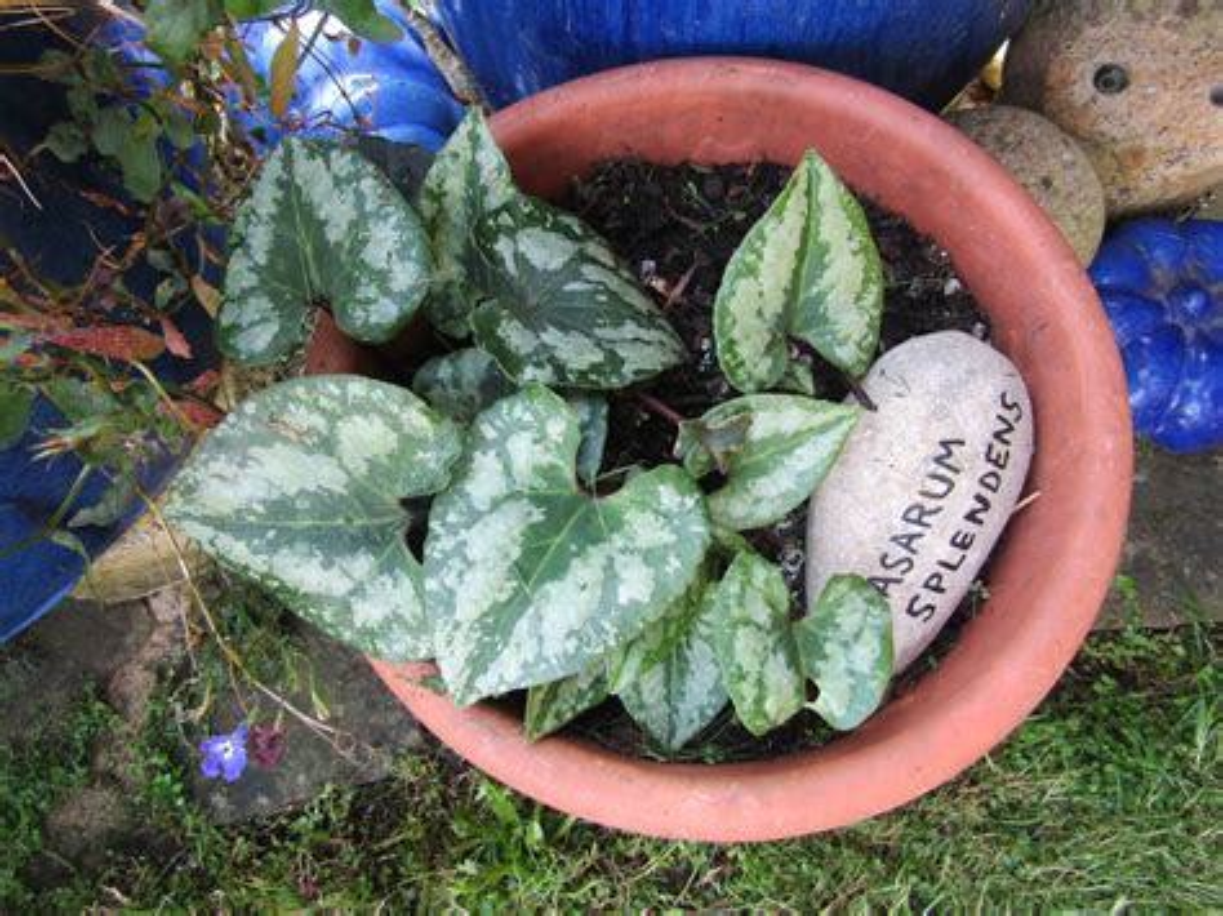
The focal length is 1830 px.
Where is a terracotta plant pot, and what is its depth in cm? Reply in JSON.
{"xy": [1030, 548], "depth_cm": 86.0}
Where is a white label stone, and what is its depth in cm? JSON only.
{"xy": [924, 481], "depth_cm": 85.1}
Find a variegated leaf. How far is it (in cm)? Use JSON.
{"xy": [548, 553], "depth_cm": 77.8}
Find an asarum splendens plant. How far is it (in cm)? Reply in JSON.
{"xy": [543, 445], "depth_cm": 78.5}
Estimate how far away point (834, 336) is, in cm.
85.7
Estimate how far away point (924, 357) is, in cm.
86.6
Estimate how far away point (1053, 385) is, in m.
0.873
